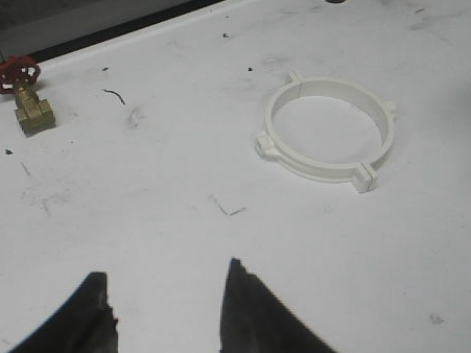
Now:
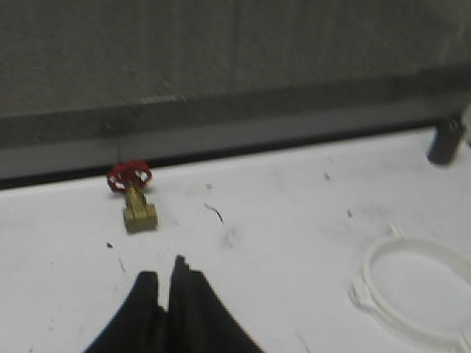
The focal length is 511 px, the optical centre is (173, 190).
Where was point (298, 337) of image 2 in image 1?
[211, 200]
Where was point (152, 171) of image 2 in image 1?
[41, 64]
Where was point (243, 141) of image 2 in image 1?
[133, 13]
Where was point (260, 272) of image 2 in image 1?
[168, 145]
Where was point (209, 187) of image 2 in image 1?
[105, 69]
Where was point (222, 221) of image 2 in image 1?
[124, 103]
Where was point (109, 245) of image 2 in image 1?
[8, 152]
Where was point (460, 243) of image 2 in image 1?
[357, 77]
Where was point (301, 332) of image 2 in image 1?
[213, 194]
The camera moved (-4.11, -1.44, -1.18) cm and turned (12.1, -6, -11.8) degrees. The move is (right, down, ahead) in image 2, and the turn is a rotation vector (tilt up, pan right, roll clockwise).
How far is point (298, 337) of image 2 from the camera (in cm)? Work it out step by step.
Match in image 1: (211, 200)
Lens distortion: small
With the camera's turn undone = (211, 200) rotated by (-12.1, 6, 11.8) degrees = (253, 324)
Parallax in x = 253 - 298 = -45 px
Pixels from centre = 253 - 173 = 80 px
Depth = (focal length * move right - pixels from centre * move ahead) / parallax = (511 * (-4.11) - 80 * (-1.18)) / (-45) = (-2100.21 - (-94.4)) / (-45) = -2005.81 / (-45) = 44.6 cm
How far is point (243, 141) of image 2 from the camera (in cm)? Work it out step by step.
Match in image 1: (133, 13)
Lens distortion: small
With the camera's turn undone = (133, 13) rotated by (-12.1, 6, 11.8) degrees = (212, 128)
Parallax in x = 212 - 243 = -31 px
Pixels from centre = 212 - 173 = 39 px
Depth = (focal length * move right - pixels from centre * move ahead) / parallax = (511 * (-4.11) - 39 * (-1.18)) / (-31) = (-2100.21 - (-46.02)) / (-31) = -2054.19 / (-31) = 66.3 cm
